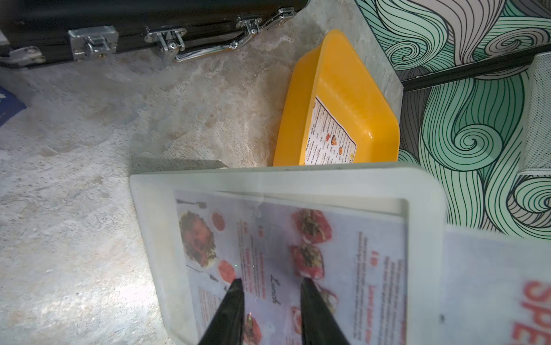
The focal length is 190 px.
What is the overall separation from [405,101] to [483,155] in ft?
0.953

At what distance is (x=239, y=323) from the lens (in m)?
0.081

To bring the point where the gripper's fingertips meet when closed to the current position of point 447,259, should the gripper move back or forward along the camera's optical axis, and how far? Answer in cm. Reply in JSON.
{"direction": "back", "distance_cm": 2.3}

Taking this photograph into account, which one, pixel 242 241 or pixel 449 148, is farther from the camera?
pixel 449 148

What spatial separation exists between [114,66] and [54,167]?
0.090 metres

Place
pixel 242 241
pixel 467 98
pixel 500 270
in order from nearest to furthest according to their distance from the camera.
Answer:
pixel 500 270 → pixel 242 241 → pixel 467 98

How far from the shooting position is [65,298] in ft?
0.512

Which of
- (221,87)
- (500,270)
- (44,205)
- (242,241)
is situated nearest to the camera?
(500,270)

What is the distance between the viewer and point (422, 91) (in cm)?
69.8

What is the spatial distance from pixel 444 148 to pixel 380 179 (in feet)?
2.546

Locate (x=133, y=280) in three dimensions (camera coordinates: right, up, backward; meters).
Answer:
(-0.133, -0.094, -0.185)

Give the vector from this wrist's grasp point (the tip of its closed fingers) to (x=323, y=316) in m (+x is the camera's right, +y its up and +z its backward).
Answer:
(0.018, 0.003, 0.026)

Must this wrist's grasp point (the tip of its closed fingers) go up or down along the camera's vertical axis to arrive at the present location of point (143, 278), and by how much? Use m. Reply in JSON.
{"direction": "down", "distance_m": 0.044}

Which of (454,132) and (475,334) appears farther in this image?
(454,132)

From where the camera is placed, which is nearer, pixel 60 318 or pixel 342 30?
pixel 60 318

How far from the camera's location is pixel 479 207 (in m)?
0.567

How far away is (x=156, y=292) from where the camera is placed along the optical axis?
19.7 centimetres

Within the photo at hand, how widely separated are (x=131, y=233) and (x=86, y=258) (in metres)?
0.034

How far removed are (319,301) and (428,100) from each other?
0.863m

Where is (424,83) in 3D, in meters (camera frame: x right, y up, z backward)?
(0.543, 0.310, -0.686)

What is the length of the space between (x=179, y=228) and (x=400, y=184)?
0.153 meters

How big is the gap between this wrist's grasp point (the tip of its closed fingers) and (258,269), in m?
0.029

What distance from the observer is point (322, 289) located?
0.102 metres

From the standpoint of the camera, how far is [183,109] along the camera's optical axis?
0.207 m

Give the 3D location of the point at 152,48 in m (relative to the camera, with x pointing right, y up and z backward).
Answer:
(-0.114, 0.115, -0.185)

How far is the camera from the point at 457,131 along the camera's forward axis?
62.0 cm

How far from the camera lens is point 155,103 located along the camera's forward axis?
0.189 m
